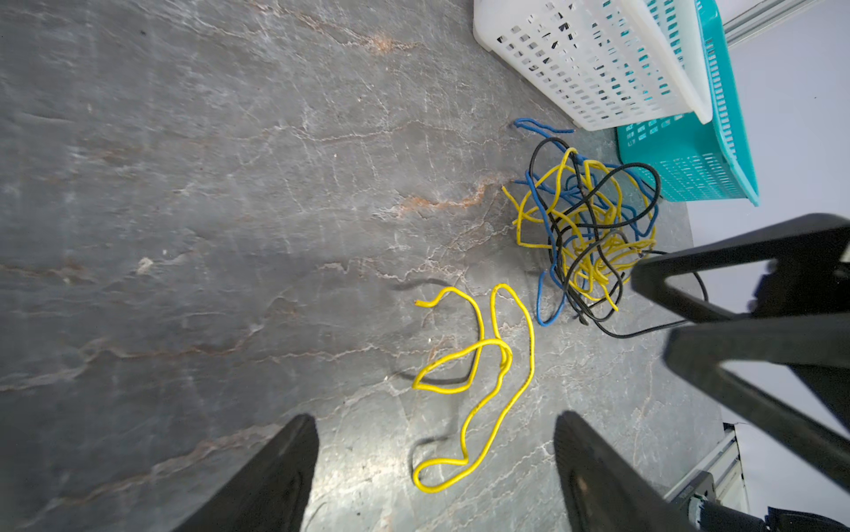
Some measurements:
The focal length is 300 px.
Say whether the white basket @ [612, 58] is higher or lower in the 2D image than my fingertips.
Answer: higher
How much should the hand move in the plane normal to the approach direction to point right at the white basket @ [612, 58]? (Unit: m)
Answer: right: 0.14 m / up: 0.12 m
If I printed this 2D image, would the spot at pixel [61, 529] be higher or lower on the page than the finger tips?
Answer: lower
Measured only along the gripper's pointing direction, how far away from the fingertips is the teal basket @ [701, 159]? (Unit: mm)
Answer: 300 mm
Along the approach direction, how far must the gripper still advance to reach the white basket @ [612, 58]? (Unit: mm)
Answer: 212 mm
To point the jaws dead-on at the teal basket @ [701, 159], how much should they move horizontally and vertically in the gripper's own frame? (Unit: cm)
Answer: right: 32 cm / up: 3 cm
